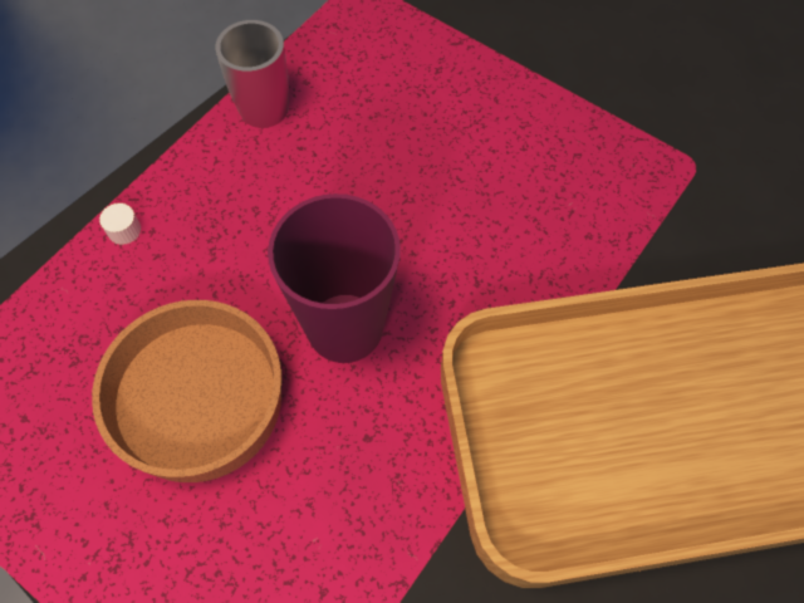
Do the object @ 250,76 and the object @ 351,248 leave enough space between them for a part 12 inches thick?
No.
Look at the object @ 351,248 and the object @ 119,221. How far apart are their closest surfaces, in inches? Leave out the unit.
6
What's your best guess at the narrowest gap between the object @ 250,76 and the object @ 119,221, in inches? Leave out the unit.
5
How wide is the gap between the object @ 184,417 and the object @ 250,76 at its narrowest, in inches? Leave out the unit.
7
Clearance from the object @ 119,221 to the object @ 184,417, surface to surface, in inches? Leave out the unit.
3
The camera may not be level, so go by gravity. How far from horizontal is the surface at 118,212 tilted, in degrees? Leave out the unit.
0
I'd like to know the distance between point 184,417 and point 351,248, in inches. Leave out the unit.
6
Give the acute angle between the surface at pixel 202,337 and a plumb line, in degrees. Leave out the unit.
90
